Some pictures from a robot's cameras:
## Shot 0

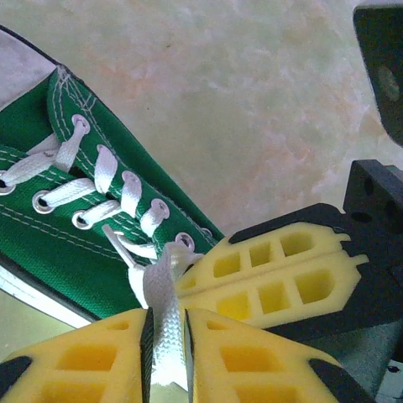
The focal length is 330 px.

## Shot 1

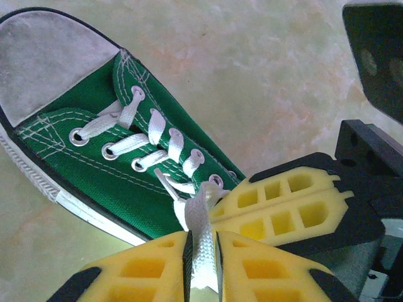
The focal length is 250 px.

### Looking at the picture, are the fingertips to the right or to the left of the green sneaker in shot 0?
right

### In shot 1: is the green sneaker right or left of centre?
left

